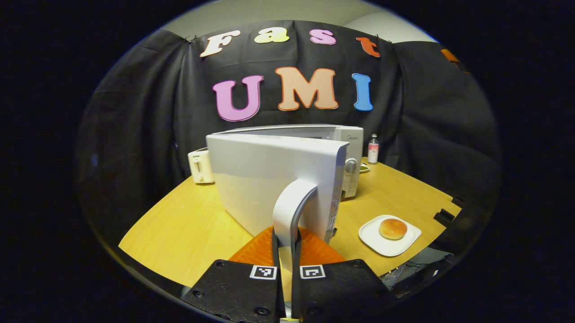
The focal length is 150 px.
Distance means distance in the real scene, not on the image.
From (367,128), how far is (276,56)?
2.460ft

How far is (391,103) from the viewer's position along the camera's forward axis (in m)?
0.726

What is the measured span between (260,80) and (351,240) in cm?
85.5

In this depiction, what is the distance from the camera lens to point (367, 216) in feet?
1.030

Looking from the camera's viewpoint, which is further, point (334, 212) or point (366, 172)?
point (366, 172)

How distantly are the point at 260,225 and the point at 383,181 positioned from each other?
1.788 feet

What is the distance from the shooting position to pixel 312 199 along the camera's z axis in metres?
0.118

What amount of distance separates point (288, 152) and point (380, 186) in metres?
0.509

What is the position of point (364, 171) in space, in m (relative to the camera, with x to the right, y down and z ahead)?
(0.370, 0.036, 0.615)

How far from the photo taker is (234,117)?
71.1 centimetres

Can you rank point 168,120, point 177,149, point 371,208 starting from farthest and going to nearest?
1. point 177,149
2. point 168,120
3. point 371,208

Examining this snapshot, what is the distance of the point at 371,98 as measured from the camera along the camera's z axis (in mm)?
715

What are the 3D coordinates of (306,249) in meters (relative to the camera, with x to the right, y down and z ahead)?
(0.016, 0.075, 0.094)

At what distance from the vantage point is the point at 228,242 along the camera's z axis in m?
0.257

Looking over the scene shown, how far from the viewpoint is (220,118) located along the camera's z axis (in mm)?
708

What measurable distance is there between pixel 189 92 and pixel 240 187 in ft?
2.809

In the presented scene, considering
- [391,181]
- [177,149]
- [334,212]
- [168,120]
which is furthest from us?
[177,149]

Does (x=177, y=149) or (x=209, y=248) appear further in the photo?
(x=177, y=149)

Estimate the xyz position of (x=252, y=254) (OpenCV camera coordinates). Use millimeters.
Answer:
(-25, 74, 83)

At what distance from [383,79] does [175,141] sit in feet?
4.765

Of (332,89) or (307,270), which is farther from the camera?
(332,89)

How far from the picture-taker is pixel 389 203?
35.5 centimetres

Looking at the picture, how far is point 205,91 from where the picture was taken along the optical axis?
643mm
